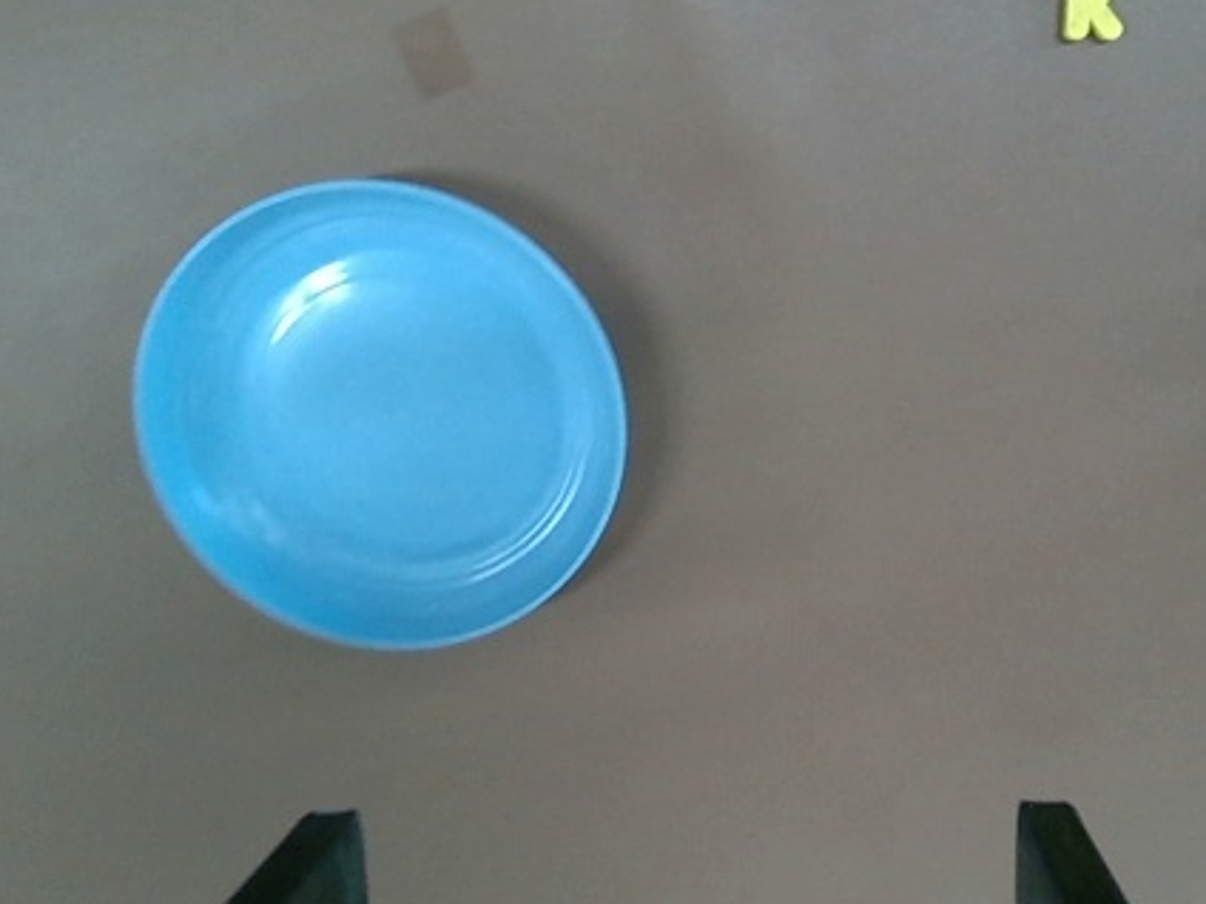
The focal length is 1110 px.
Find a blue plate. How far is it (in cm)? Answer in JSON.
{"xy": [379, 390], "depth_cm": 46.1}
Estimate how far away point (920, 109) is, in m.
0.442
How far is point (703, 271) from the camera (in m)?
0.457
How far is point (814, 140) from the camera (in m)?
0.444
